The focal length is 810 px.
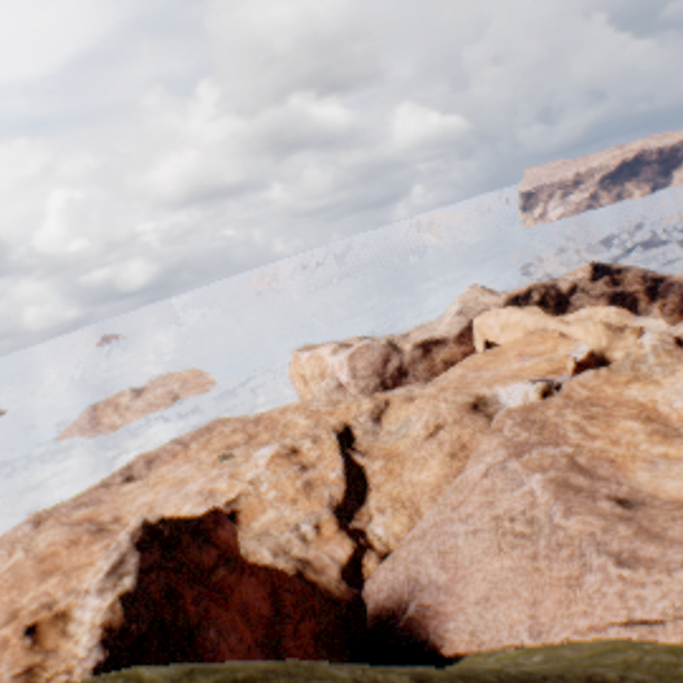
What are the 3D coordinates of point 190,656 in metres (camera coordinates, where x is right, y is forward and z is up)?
(-4.31, 24.87, -8.75)

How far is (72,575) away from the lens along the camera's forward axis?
31812 mm

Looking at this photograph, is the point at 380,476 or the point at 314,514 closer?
the point at 314,514

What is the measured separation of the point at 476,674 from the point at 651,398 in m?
32.3

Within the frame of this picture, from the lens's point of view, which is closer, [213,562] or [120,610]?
[120,610]

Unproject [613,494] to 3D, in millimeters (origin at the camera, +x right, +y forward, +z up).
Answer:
(11233, 34994, -6043)

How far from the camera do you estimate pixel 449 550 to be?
38.8 m

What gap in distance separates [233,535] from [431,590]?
9037 mm

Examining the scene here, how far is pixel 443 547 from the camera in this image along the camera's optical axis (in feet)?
128

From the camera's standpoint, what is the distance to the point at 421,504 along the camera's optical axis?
46.9m

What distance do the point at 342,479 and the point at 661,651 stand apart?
2790 centimetres

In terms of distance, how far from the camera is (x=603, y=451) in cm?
3943

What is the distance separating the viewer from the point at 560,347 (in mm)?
69252

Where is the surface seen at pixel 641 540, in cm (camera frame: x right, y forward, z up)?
(1062, 3028, -677)

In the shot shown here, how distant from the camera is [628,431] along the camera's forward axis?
41738mm

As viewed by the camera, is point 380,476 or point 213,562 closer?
point 213,562

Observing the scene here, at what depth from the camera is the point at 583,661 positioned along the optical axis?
23417 mm

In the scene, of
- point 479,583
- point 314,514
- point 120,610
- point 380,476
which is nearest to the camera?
point 120,610

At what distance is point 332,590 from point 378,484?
13.5 meters

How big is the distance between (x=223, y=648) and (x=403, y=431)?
1282 inches

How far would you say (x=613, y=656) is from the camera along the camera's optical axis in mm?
24664

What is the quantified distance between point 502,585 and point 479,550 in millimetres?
3059

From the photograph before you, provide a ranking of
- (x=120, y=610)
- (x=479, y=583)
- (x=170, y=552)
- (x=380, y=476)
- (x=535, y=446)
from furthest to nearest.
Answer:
1. (x=380, y=476)
2. (x=535, y=446)
3. (x=479, y=583)
4. (x=170, y=552)
5. (x=120, y=610)
